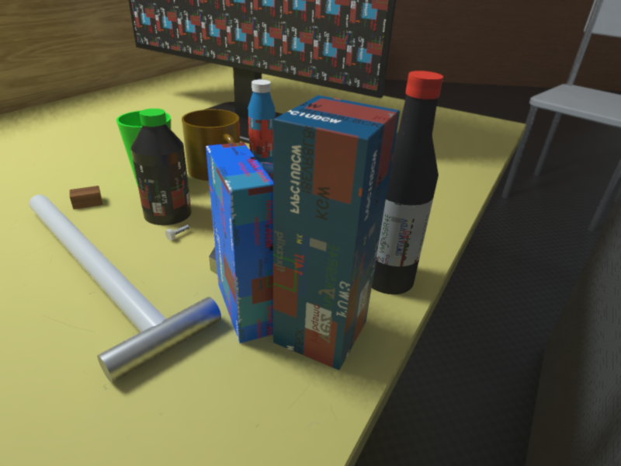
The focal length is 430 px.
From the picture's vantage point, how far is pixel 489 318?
53.18 inches

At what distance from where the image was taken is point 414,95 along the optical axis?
0.385 metres

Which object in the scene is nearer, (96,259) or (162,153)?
(96,259)

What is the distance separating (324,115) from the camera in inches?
12.16

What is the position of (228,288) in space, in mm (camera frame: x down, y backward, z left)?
(54, -420, 79)

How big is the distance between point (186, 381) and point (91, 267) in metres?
0.183

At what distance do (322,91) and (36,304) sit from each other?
35.97 inches

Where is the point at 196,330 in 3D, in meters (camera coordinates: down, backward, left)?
(0.092, -0.411, 0.108)

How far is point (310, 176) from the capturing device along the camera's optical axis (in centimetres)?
30.7

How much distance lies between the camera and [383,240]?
0.455 metres

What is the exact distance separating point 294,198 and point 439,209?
1.289ft

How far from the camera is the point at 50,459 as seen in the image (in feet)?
1.038

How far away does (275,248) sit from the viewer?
35.7 cm

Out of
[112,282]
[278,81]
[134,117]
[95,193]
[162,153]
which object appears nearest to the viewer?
[112,282]

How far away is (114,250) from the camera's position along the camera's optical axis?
53.2cm

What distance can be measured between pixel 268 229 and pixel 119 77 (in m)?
0.978

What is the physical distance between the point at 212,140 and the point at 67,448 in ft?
1.494

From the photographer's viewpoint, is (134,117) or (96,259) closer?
(96,259)

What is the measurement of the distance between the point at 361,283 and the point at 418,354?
92.7 centimetres

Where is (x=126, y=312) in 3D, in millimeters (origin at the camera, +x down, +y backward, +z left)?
(77, -421, 178)

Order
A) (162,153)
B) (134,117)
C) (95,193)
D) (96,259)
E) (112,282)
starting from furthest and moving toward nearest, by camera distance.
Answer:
(134,117)
(95,193)
(162,153)
(96,259)
(112,282)

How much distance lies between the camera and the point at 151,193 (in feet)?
1.827

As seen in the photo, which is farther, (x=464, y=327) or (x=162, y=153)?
(x=464, y=327)
